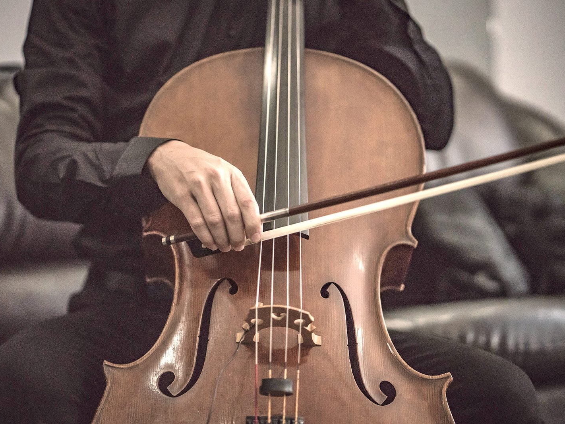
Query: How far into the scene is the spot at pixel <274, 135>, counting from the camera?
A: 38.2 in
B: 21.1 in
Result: A
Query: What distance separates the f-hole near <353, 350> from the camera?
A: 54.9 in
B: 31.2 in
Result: B
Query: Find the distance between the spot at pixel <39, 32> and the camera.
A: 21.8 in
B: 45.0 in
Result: B
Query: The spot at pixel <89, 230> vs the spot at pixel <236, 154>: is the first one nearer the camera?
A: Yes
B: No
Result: B
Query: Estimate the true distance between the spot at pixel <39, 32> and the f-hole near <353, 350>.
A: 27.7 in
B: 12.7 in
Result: A
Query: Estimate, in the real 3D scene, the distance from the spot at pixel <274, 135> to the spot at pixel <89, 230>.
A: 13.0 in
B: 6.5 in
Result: A
